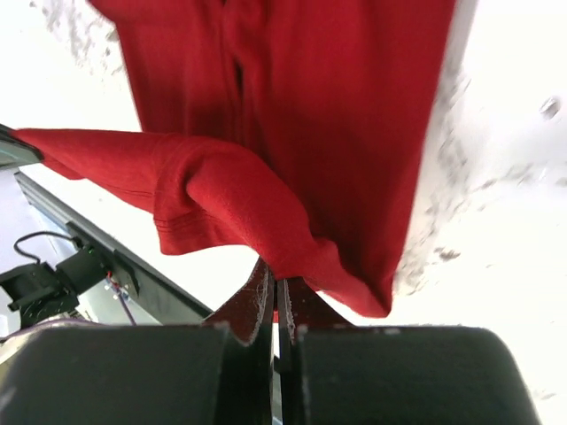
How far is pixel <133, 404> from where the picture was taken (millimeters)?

about 30 mm

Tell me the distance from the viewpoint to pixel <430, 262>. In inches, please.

about 7.6 in

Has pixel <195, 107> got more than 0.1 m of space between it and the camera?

yes

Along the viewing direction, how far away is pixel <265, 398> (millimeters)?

about 65 mm

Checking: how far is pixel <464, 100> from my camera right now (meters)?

about 0.141 m

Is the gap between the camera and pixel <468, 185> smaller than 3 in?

no

